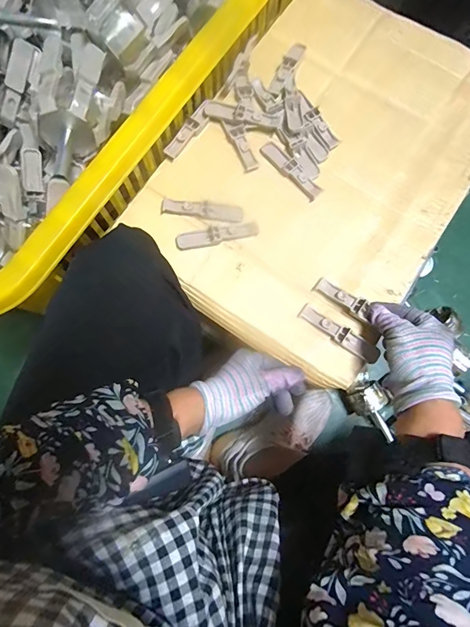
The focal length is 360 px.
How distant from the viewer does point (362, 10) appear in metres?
0.515

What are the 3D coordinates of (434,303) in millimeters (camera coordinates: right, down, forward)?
(388, -19, 708)

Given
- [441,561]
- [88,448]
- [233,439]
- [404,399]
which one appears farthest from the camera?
[233,439]

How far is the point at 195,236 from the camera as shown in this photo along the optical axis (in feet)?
1.455

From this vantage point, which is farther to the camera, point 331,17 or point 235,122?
point 331,17

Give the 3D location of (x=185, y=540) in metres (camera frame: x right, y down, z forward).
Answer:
(-0.042, 0.193, 0.310)

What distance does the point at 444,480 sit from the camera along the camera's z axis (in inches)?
11.04

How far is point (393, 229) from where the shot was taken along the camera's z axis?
457mm

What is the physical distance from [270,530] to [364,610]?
0.124 m

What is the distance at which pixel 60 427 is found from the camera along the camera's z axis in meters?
0.307

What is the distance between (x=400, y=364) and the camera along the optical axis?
0.349 meters

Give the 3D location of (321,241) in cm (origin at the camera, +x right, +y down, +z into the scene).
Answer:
(10.7, -8.9, 45.3)

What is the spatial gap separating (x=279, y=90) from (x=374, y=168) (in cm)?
16.3

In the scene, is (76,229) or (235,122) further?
(235,122)

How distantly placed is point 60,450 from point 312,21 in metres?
0.616

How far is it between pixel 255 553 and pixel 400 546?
153 mm

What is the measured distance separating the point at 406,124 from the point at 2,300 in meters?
0.526

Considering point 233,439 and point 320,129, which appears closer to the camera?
point 320,129

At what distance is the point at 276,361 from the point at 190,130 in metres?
0.316

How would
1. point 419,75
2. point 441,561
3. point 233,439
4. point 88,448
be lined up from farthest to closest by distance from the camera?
point 233,439 > point 419,75 > point 88,448 > point 441,561

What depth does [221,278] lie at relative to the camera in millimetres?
441

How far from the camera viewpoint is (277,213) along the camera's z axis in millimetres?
456

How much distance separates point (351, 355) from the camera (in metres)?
0.414
